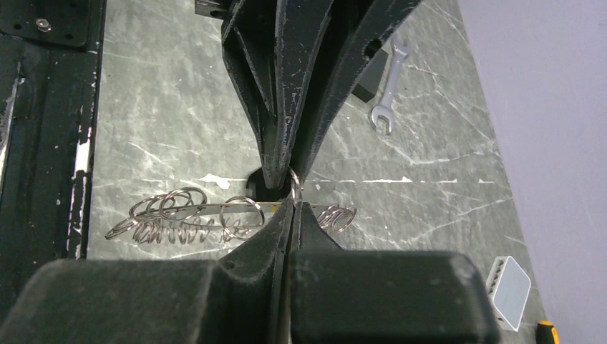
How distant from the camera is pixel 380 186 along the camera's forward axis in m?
0.470

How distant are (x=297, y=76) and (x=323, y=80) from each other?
13 mm

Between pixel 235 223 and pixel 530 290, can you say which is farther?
pixel 530 290

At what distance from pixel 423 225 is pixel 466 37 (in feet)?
1.619

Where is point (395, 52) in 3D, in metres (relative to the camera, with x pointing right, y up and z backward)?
(0.160, 0.218, -0.573)

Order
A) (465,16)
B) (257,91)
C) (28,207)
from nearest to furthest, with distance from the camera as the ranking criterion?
(257,91), (28,207), (465,16)

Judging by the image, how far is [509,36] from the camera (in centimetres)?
64.6

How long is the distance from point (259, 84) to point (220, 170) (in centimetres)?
23.8

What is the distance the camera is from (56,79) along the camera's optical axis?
312mm

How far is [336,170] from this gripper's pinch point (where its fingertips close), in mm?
296

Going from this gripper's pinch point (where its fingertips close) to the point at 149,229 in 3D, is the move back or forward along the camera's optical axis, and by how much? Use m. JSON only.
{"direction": "forward", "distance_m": 0.166}

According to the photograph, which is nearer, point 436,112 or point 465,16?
point 436,112

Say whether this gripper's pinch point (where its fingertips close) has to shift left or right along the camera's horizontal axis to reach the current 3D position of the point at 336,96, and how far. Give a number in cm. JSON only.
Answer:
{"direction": "right", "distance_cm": 1.8}

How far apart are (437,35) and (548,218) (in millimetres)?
424

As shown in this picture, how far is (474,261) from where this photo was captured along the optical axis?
51.8 cm

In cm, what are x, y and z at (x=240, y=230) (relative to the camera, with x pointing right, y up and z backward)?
(-7.9, -6.8, -35.4)

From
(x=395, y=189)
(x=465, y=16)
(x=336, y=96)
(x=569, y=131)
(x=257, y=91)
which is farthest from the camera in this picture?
(x=465, y=16)

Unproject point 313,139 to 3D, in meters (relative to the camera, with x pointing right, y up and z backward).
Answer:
(0.002, 0.015, -0.146)

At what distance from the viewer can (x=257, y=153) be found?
39.3cm

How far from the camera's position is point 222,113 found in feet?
1.269

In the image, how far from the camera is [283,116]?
0.440ft

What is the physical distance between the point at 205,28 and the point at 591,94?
0.632 m

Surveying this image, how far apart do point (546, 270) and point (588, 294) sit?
0.214ft

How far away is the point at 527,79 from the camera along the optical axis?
611 mm

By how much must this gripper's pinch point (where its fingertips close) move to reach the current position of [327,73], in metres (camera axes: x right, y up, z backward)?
(0.013, 0.059, 0.021)

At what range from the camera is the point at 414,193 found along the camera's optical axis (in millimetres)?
499

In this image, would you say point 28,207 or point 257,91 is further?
point 28,207
